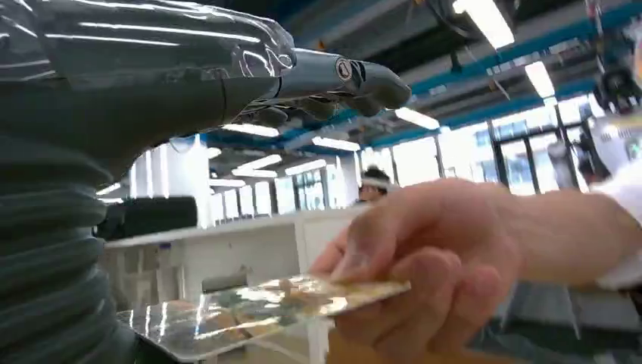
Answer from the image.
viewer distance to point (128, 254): 38.1 in.
